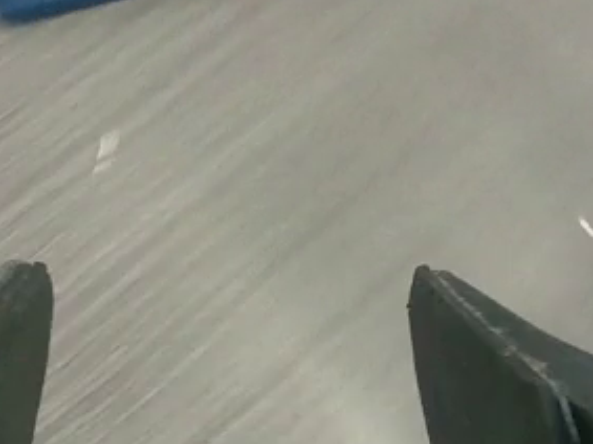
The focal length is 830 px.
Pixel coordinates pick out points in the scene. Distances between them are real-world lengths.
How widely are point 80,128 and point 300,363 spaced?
165 mm

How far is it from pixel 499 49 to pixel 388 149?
81 millimetres

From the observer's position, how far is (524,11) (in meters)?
0.43

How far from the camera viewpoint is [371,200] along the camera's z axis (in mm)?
405

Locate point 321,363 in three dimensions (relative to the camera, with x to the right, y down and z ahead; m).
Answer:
(0.011, 0.064, 0.382)

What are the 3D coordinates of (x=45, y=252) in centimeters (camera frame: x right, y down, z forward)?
(-12.5, 1.5, 40.2)

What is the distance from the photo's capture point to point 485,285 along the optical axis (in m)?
0.39

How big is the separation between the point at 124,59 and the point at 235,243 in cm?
12.0

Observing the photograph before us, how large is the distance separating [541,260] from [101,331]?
0.21 meters

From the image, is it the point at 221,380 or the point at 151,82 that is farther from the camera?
the point at 151,82

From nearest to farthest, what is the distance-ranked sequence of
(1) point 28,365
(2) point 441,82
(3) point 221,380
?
(1) point 28,365 → (3) point 221,380 → (2) point 441,82

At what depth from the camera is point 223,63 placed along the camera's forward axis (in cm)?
43.0

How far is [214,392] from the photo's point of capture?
379mm

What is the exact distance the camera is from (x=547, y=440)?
3.47 inches

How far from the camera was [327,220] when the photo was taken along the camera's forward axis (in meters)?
0.40

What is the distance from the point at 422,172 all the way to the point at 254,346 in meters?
0.12

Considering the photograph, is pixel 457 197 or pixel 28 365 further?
pixel 457 197

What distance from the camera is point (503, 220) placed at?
0.40 m

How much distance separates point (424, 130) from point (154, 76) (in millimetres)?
143

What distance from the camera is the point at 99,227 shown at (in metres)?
0.41

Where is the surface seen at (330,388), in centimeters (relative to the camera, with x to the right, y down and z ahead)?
(1.5, 7.5, 37.8)

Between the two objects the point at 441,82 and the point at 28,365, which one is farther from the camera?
the point at 441,82

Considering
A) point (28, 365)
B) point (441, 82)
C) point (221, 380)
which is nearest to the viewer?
point (28, 365)
